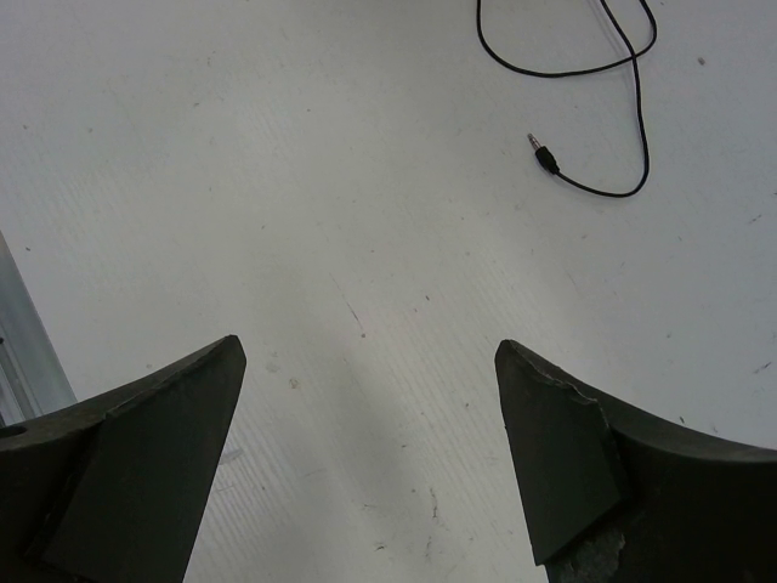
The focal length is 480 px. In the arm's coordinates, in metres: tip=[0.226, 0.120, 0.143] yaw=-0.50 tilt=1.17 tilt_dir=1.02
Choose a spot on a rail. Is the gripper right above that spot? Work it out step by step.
Rail: at (18, 351)
Going straight down, the gripper lands at: (350, 388)
Gap right in the picture ≈ -0.183 m
Gap up in the picture ≈ 0.016 m
Picture right, in the arm's axes = (cos(yaw), sin(yaw)) = (cos(-0.50), sin(-0.50)) = (0.878, -0.479)
Picture up, in the arm's axes = (-sin(yaw), cos(yaw)) = (0.479, 0.878)
Move = gap right · picture right + gap up · picture up = -0.183 · (0.878, -0.479) + 0.016 · (0.479, 0.878) = (-0.153, 0.102) m
New position = tip + move = (0.226, 0.120) + (-0.153, 0.102) = (0.073, 0.222) m
Distance to move = √((-0.153)² + 0.102²) = 0.184 m
Lined up (within 0.02 m)? 0.184 ≥ 0.02, so no
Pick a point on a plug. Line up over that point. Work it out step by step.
Plug: at (544, 152)
Going straight down, the gripper lands at: (350, 388)
Gap right in the picture ≈ 0.123 m
Gap up in the picture ≈ 0.155 m
Picture right, in the arm's axes = (cos(yaw), sin(yaw)) = (cos(-0.50), sin(-0.50)) = (0.878, -0.479)
Picture up, in the arm's axes = (-sin(yaw), cos(yaw)) = (0.479, 0.878)
Move = gap right · picture right + gap up · picture up = 0.123 · (0.878, -0.479) + 0.155 · (0.479, 0.878) = (0.182, 0.077) m
New position = tip + move = (0.226, 0.120) + (0.182, 0.077) = (0.408, 0.197) m
Distance to move = √(0.182² + 0.077²) = 0.198 m
Lined up before moving (within 0.02 m)? 0.198 ≥ 0.02, so no
